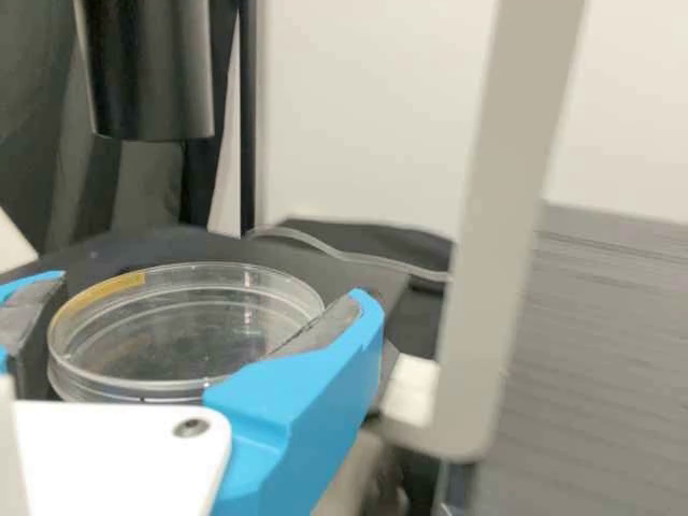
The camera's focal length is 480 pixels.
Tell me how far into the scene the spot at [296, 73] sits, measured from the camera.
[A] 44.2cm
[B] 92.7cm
B
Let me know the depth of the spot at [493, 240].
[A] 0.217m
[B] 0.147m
B
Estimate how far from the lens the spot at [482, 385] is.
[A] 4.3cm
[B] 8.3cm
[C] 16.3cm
C
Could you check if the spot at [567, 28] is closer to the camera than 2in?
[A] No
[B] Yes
A
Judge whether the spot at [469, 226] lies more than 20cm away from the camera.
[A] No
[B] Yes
A
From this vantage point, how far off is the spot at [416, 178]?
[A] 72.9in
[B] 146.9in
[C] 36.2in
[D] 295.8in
C
